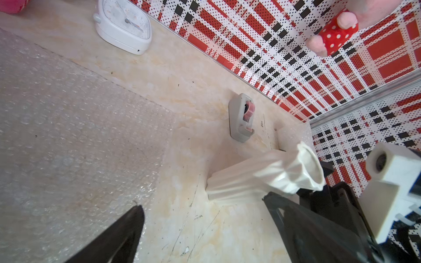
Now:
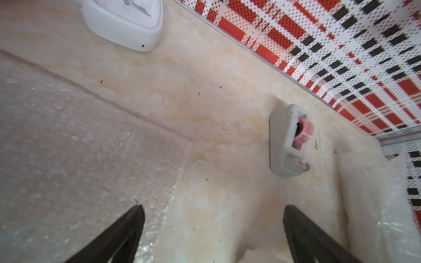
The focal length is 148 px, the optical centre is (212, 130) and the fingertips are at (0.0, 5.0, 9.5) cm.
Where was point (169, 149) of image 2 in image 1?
[162, 118]
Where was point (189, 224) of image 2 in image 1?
[180, 163]
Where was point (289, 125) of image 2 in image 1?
[240, 105]
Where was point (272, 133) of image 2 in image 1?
[230, 113]
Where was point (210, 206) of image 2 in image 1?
[192, 154]
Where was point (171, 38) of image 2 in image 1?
[155, 46]
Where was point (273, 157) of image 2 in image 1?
[231, 128]
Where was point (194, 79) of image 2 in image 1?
[174, 75]
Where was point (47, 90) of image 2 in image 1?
[80, 75]
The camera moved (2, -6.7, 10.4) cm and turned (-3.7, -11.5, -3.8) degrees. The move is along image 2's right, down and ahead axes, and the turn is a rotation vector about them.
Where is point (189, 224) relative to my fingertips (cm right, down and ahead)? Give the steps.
Same point in image 1: (180, 163)
Lens distortion: small
With the camera's turn undone = (180, 163) rotated by (3.7, 11.5, 3.8) degrees = (209, 151)
Disparity in y = 151 - 224 = -73 px
Pixels from centre = 151 - 130 = 21 px
Depth = (focal length × move down - pixels from centre × move ahead) / disparity = (148 × (-6.7) - 21 × 10.4) / (-73) = (-991.6 - 218.4) / (-73) = -1210 / (-73) = 16.6 cm
Right of the camera ≈ -2.5 cm
Down from the camera ≈ 9.9 cm
From the fingertips = (right, down, depth) - fingertips = (-2.5, 9.9, 16.6) - (0.0, 5.0, 9.5) = (-2.5, 4.9, 7.1) cm
Is that point where the fingertips would close? no
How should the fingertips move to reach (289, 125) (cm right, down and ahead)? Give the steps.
Same point in image 1: (240, 105)
Lens distortion: small, but non-square pixels can throw off triangulation
Depth ≈ 25.4 cm
Right of the camera = (x - centre x) × depth / focal length = (289 - 212) × 25.4 / 148 = 13.2 cm
Down from the camera = (y - centre y) × depth / focal length = (125 - 130) × 25.4 / 148 = -0.9 cm
From the fingertips = (right, down, depth) - fingertips = (13.2, -0.9, 25.4) - (0.0, 5.0, 9.5) = (13.2, -5.9, 15.9) cm
Is that point where the fingertips would close? no
